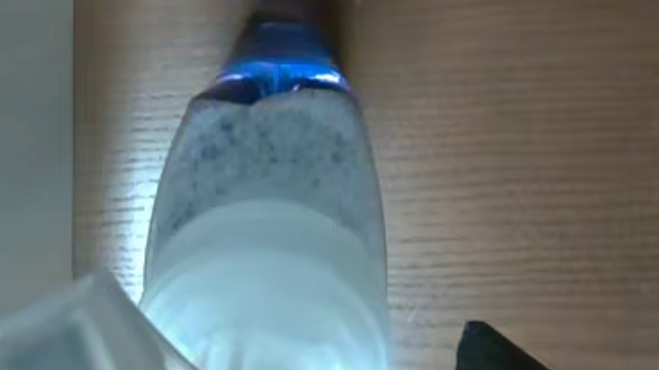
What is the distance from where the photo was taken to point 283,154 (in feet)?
0.34

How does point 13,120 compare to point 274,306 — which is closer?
point 274,306

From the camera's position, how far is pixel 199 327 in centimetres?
8.3

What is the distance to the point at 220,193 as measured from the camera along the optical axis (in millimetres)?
97

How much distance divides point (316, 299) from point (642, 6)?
0.565 feet

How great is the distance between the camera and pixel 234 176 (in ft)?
0.32

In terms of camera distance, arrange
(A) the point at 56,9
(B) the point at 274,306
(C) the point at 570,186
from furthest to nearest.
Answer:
(C) the point at 570,186
(A) the point at 56,9
(B) the point at 274,306

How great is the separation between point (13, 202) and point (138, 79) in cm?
6.2

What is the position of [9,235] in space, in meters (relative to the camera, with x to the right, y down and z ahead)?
(-0.090, 0.014, 0.155)

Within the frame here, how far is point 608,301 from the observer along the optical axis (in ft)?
0.78

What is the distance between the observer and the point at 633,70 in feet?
0.68

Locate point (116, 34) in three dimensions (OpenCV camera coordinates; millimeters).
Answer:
(-73, -51, 189)

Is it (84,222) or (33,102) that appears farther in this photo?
(84,222)

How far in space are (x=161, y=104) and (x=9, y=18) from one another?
6.5cm

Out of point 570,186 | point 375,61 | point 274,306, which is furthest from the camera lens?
point 570,186

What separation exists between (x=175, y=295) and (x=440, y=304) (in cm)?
16.4

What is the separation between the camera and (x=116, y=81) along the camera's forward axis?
0.638 ft

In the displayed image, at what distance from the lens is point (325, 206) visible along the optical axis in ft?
0.32

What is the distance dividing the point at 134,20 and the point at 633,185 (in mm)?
187

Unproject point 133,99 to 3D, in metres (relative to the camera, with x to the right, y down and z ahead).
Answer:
(-0.069, -0.030, 0.197)

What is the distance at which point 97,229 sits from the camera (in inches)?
8.38

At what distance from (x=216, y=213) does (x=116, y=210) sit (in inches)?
5.23

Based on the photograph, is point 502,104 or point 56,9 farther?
point 502,104
